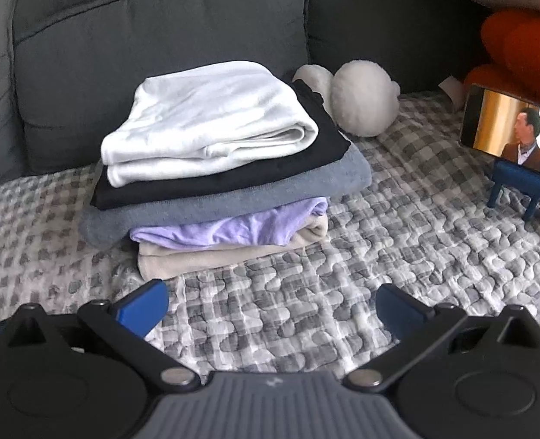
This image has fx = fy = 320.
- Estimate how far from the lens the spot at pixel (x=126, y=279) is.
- 301 mm
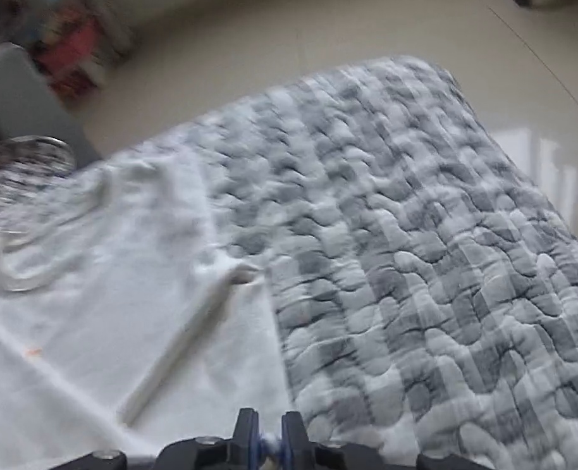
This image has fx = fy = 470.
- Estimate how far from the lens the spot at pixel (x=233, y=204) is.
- 325 mm
